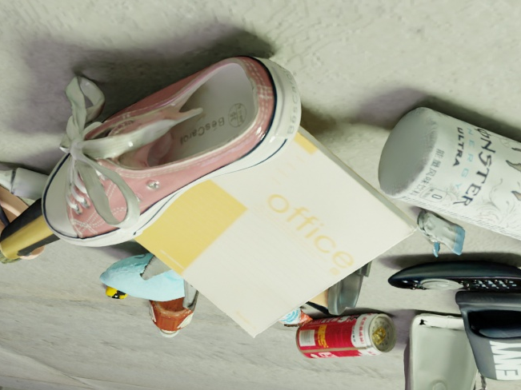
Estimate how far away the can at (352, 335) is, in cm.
95.9
